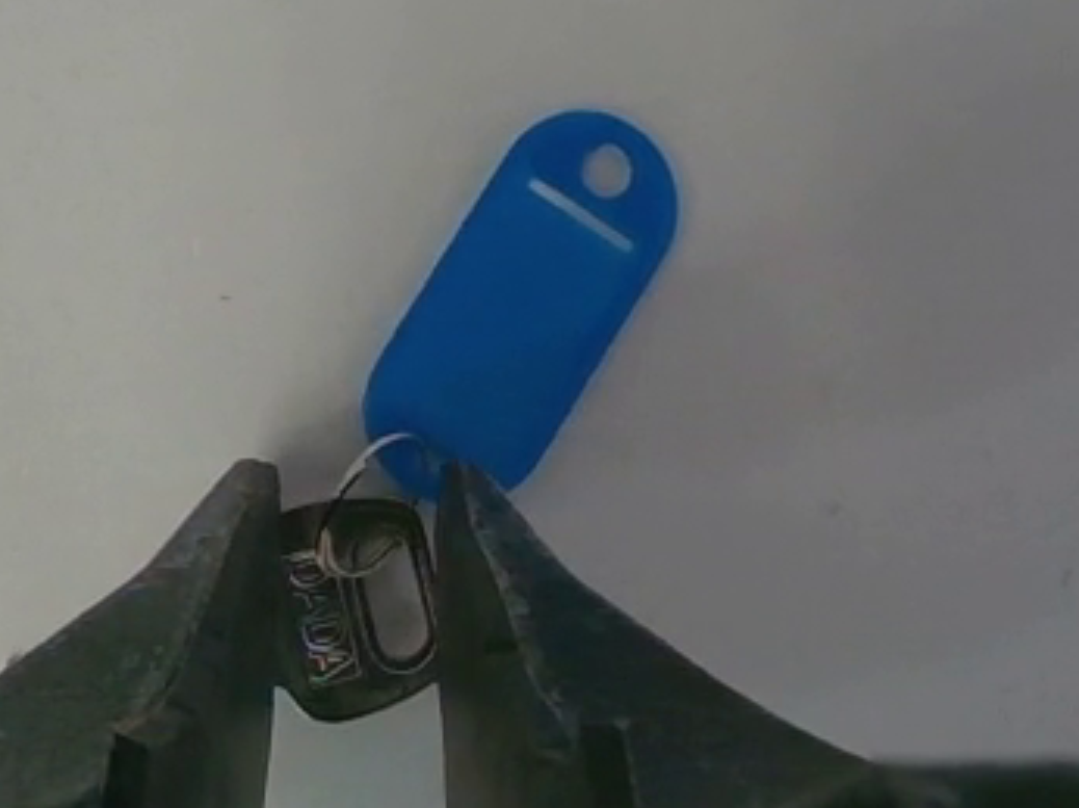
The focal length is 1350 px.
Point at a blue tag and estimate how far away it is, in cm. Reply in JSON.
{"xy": [556, 254], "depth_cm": 15.4}
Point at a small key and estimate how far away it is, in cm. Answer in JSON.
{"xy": [344, 678], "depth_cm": 14.8}
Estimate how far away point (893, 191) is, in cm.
16.2
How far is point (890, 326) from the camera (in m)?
0.163
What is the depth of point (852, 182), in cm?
16.1
